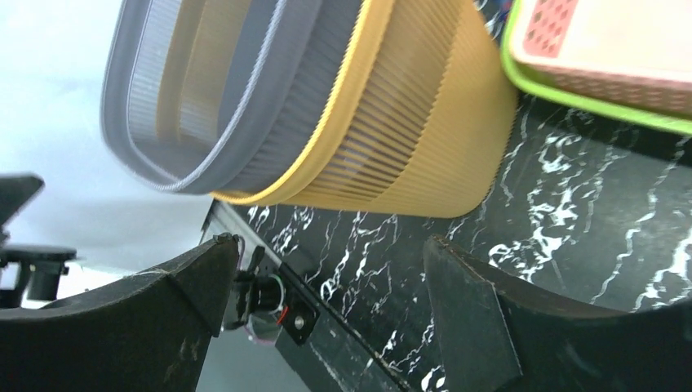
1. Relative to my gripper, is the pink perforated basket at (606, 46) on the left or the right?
right
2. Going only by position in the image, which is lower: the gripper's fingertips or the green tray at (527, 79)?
the gripper's fingertips
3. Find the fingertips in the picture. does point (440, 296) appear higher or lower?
lower
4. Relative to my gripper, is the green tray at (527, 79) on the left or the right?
right
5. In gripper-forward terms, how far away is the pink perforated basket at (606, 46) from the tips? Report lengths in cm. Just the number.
23.0
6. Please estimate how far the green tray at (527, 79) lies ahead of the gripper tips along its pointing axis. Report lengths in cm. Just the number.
21.2
